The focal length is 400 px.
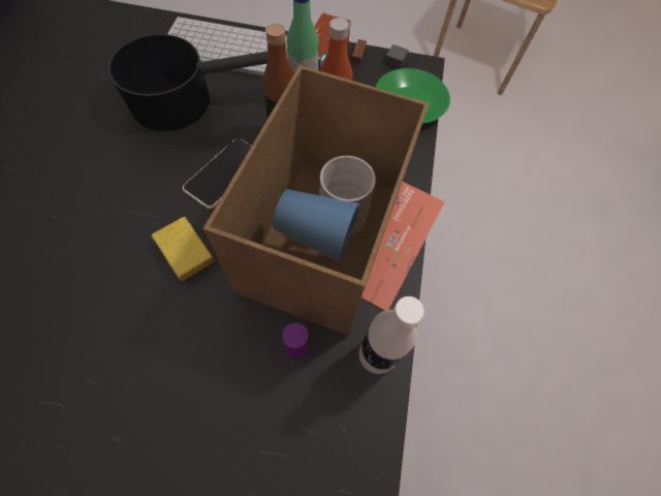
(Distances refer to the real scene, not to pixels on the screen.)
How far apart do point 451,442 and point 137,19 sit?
152.9 cm

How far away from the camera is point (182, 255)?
667mm

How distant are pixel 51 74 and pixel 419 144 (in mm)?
810

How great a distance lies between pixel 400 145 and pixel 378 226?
0.497 feet

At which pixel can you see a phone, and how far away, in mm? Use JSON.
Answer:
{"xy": [217, 175], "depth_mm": 765}

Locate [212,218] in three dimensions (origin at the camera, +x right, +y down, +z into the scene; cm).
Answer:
(-14.1, -3.5, 47.8)

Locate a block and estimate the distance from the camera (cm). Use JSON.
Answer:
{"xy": [397, 56], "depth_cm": 91.4}

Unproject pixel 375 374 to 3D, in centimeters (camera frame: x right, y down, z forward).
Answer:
(7.0, 19.6, 62.2)

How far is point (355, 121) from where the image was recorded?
2.132 feet

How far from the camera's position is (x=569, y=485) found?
1301 mm

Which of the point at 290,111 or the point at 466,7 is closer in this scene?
the point at 290,111

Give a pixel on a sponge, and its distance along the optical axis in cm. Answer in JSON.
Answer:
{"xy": [183, 249], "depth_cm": 67.2}

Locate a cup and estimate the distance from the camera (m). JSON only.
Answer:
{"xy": [316, 221], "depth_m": 0.563}

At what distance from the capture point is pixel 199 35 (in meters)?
0.925

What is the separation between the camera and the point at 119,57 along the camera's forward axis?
0.787 metres

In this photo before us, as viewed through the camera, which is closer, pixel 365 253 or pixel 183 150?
pixel 365 253

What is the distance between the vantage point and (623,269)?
1658 millimetres

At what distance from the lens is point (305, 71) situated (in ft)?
1.968

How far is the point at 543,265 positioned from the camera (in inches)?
65.01

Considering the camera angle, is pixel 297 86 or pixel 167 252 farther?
pixel 167 252

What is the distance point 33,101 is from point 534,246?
1.730 metres
